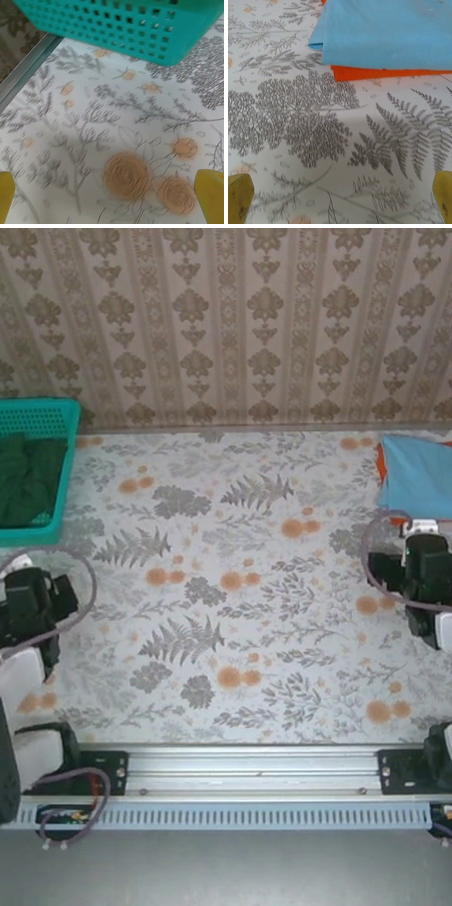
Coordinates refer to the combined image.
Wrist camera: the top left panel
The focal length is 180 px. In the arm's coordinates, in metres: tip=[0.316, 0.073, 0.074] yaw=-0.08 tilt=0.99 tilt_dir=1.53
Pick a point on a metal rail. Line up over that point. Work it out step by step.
Metal rail: at (1, 100)
Where the gripper would land: (109, 193)
Offset right in the picture ≈ -0.120 m
Offset up in the picture ≈ 0.100 m
Picture right, in the arm's axes = (cos(yaw), sin(yaw)) = (cos(-0.08), sin(-0.08)) = (0.997, -0.080)
Picture up, in the arm's axes = (-sin(yaw), cos(yaw)) = (0.080, 0.997)
Move = offset right × picture right + offset up × picture up = -0.120 × (0.997, -0.080) + 0.100 × (0.080, 0.997) = (-0.112, 0.109) m
Goal = tip + move = (0.316, 0.073) + (-0.112, 0.109) = (0.204, 0.182) m
Distance to move = √((-0.112)² + 0.109²) = 0.156 m
Lined up to begin with (within 0.02 m)? 0.156 ≥ 0.02, so no
